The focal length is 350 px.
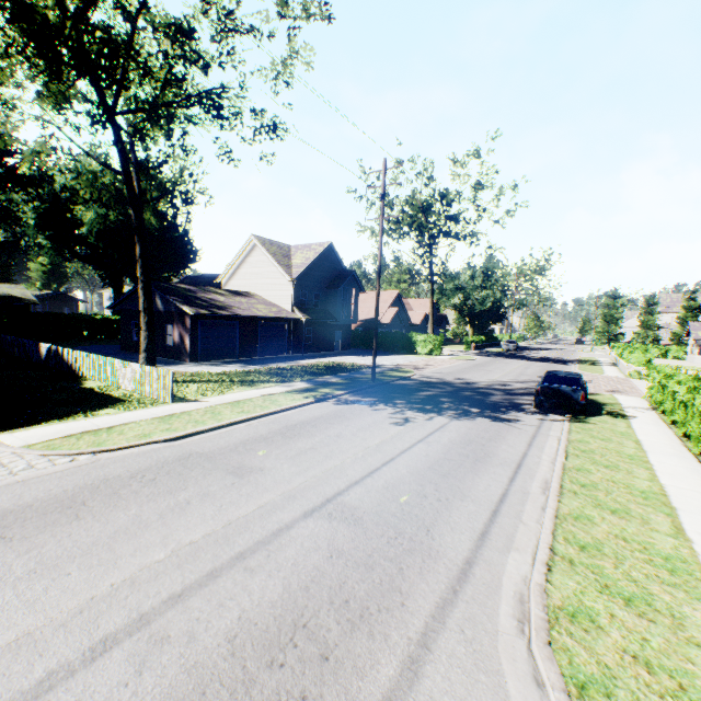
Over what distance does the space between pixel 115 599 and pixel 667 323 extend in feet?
339

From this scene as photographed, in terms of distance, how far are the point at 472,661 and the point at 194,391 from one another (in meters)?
14.6

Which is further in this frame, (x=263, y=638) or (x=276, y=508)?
(x=276, y=508)

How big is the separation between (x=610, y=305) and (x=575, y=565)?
79.9 meters

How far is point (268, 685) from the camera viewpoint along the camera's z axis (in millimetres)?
3336

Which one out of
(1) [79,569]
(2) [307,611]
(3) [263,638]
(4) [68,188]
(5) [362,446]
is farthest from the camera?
(4) [68,188]

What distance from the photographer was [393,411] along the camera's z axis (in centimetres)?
1383

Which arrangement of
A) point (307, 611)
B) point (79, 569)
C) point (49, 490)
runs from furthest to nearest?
point (49, 490) > point (79, 569) > point (307, 611)

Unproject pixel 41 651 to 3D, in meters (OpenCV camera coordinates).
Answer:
(-3.15, 3.06, 3.56)

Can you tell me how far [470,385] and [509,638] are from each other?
17655mm

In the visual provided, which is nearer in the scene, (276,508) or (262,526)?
(262,526)

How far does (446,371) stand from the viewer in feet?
84.8

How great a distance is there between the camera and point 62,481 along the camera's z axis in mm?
7023

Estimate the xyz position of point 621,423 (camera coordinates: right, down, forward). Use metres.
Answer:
(10.25, 2.76, 13.26)

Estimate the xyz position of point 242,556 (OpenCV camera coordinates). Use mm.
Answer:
(-1566, 2996, 5086)

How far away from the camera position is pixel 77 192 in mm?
47656

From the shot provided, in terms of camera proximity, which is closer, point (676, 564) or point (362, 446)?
point (676, 564)

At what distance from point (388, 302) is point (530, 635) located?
45029mm

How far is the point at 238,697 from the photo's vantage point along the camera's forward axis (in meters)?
3.22

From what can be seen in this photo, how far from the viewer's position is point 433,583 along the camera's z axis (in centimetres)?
478

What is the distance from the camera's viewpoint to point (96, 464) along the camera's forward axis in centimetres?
783

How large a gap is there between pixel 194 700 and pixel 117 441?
7464mm

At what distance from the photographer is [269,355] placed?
30.7m
